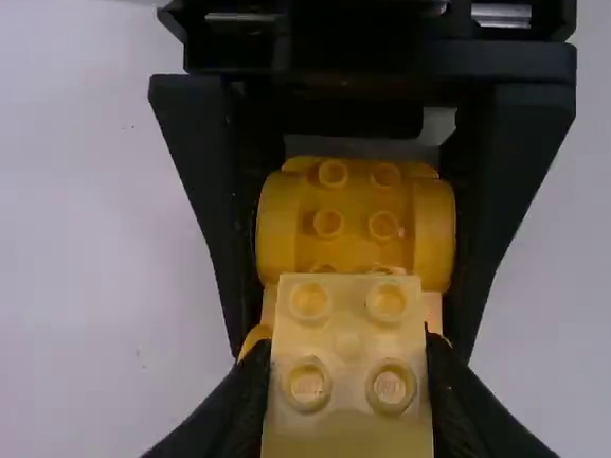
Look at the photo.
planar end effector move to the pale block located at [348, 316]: 0 millimetres left and 12 millimetres up
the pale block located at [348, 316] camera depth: 90 millimetres
